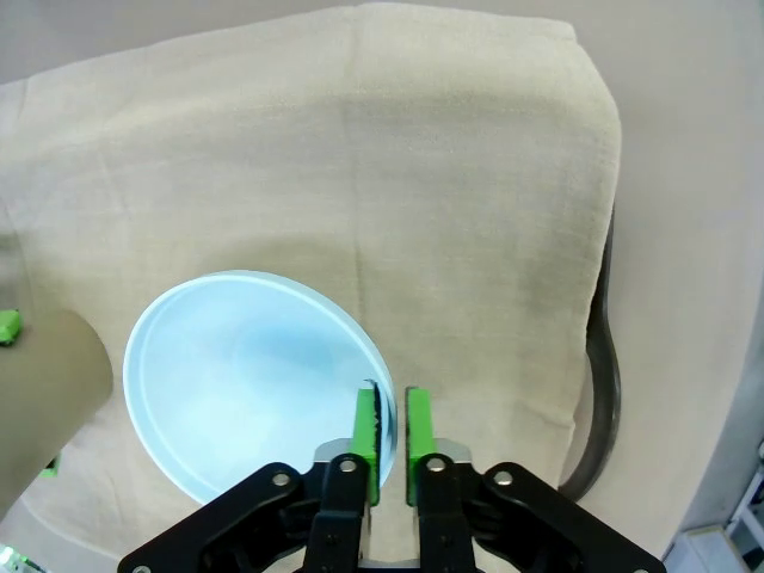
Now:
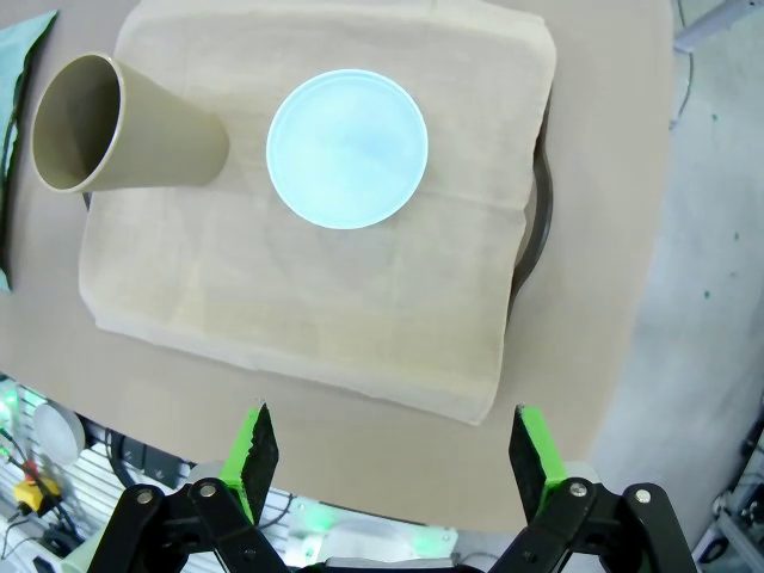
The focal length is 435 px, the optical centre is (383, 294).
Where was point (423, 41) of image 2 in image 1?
[349, 136]
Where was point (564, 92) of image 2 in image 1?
[628, 178]
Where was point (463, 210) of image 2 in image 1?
[474, 422]
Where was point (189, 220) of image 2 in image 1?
[102, 450]
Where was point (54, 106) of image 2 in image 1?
out of view
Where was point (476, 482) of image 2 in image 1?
out of view
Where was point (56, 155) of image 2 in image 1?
out of view
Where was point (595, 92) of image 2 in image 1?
[677, 166]
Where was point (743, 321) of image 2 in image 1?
out of view
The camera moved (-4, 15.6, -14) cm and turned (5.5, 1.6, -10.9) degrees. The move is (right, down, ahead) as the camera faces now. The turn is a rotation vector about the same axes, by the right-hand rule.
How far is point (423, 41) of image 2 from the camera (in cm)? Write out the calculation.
Match in image 1: (349, 136)
Lens distortion: too large to triangulate
Estimated depth ≈ 30.9 cm
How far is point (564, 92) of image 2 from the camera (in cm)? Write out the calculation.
Match in image 1: (628, 178)
Lens distortion: too large to triangulate
Estimated depth ≈ 31.8 cm
